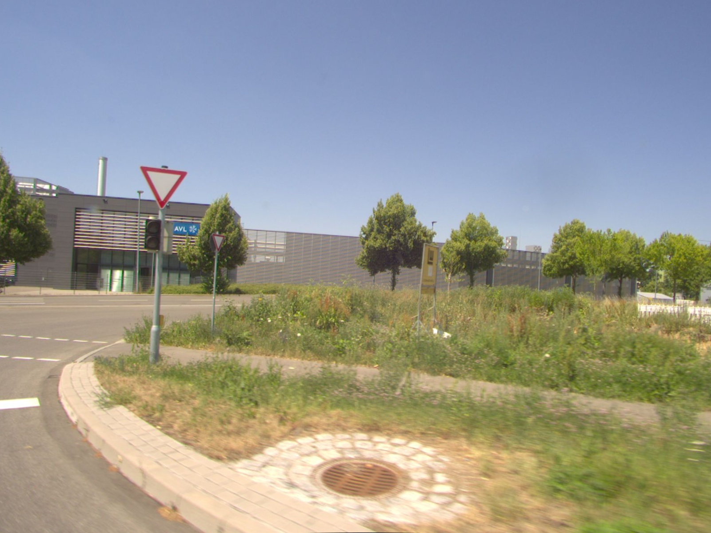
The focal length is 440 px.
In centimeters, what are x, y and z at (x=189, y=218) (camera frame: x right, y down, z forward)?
(-2230, -616, 5913)

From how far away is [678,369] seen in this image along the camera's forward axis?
28.6ft

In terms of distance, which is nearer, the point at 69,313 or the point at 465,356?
the point at 465,356

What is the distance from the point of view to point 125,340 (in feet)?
42.4

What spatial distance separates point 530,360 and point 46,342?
12726mm

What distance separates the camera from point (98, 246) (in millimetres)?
56325

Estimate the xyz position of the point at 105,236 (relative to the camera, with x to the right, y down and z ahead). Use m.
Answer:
(-31.97, -3.64, 56.50)

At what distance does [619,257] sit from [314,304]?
4491cm

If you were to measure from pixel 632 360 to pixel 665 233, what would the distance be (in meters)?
57.1

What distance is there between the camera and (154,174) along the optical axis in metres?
8.20

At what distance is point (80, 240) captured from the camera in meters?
56.4

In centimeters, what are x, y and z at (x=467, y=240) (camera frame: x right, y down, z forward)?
(1229, -270, 4766)

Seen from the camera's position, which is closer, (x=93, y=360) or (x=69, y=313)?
(x=93, y=360)

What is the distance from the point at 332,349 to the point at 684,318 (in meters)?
20.6

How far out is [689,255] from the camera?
171 ft

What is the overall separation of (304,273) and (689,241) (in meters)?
49.0

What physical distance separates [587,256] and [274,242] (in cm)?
3909

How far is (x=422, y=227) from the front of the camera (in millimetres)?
44222

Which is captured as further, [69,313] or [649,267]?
[649,267]

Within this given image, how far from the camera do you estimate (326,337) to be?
461 inches

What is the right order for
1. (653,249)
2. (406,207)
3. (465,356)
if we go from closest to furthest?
(465,356) → (406,207) → (653,249)

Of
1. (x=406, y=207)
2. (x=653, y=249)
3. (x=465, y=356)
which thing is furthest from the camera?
(x=653, y=249)

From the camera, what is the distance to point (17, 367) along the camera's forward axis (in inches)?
321
